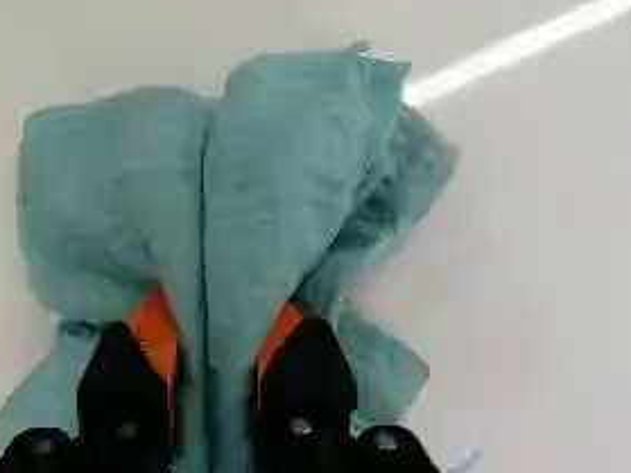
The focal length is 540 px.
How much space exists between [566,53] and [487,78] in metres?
0.041

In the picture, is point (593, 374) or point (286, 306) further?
point (593, 374)

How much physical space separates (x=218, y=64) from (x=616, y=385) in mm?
207

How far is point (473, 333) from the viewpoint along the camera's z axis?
0.740ft

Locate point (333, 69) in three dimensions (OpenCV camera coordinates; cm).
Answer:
(0.5, -4.7, 15.2)

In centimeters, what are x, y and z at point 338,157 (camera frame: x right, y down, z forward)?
(0.5, -2.1, 14.2)

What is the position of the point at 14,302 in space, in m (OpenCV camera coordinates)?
(-0.119, 0.026, 0.198)

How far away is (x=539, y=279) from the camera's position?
236mm

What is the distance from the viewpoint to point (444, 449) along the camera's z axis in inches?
8.29

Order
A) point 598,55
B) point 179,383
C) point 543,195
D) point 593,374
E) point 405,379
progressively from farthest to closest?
point 598,55, point 543,195, point 593,374, point 405,379, point 179,383

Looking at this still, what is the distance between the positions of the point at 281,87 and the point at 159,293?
6.4 centimetres

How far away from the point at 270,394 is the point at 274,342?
0.54 inches

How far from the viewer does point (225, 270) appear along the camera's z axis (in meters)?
0.127

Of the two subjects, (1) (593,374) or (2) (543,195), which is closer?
(1) (593,374)

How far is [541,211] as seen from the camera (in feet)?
0.807

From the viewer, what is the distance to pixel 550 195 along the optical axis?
0.249 meters

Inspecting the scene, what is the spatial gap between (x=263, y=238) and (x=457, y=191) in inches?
5.33

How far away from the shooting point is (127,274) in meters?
0.146

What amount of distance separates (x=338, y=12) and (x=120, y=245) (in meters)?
0.177

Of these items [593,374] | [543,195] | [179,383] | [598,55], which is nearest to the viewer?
[179,383]

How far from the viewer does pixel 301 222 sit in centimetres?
13.4

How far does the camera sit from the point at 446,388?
21.7 centimetres

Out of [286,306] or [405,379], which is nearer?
[286,306]
